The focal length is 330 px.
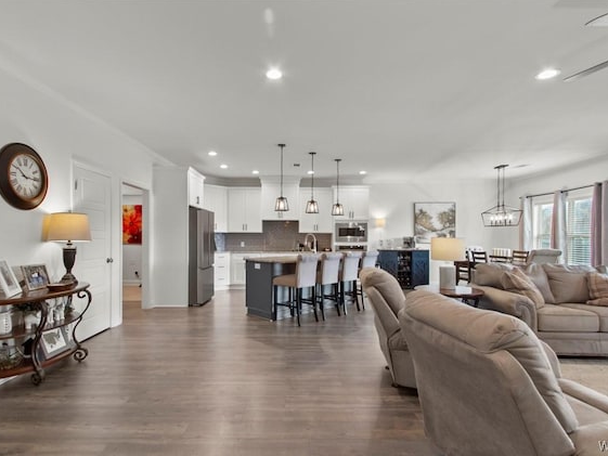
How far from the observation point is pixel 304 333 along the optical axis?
14.3ft

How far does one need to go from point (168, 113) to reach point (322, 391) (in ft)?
11.2

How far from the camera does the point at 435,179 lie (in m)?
8.49

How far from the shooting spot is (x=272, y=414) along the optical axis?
2364 millimetres

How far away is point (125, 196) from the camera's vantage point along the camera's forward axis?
8501 millimetres

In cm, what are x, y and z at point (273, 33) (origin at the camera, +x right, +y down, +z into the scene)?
(-21, -138, 233)

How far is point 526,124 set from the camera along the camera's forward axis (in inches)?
169

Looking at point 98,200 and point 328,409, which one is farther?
point 98,200

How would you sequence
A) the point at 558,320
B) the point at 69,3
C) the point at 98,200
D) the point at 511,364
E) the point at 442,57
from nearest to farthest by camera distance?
the point at 511,364 < the point at 69,3 < the point at 442,57 < the point at 558,320 < the point at 98,200

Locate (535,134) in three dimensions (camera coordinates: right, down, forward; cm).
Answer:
(334, -134, 475)

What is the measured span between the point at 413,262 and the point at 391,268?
20.9 inches

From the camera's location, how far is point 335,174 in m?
7.91

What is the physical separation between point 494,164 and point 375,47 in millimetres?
5364

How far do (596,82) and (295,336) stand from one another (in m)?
4.14

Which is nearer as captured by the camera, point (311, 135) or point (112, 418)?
point (112, 418)

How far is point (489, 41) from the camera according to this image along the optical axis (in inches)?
95.6

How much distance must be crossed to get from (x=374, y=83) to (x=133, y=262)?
7.75 m

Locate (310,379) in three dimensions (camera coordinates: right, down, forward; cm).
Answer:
(6, 135, 292)

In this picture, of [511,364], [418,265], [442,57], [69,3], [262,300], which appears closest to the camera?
[511,364]

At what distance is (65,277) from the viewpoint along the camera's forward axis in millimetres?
3271

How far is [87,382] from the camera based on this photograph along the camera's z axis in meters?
2.88

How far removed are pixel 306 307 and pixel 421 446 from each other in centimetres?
379
